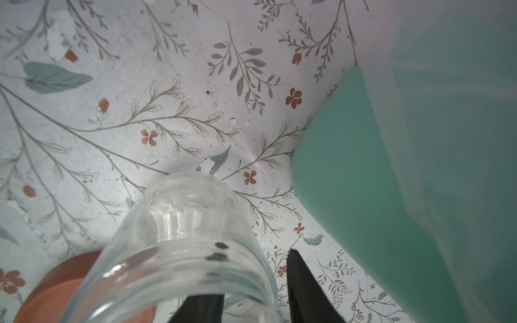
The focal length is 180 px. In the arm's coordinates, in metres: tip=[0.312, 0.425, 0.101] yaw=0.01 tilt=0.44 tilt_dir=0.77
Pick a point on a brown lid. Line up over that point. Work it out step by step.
Brown lid: at (44, 306)
Going straight down, the gripper lands at: (231, 204)
Gap right in the picture ≈ -0.128 m
Gap up in the picture ≈ -0.047 m
Picture right, in the arm's axes = (cos(yaw), sin(yaw)) = (cos(0.01), sin(0.01)) = (1.000, 0.010)
Picture up, in the arm's axes = (-sin(yaw), cos(yaw)) = (-0.010, 1.000)
Move = gap right · picture right + gap up · picture up = -0.128 · (1.000, 0.010) + (-0.047) · (-0.010, 1.000) = (-0.128, -0.048) m
Target = tip + move = (0.312, 0.425) + (-0.128, -0.048) = (0.184, 0.377) m
Distance to move = √((-0.128)² + (-0.048)²) = 0.137 m
Lined up to begin with (within 0.02 m)? 0.137 ≥ 0.02, so no
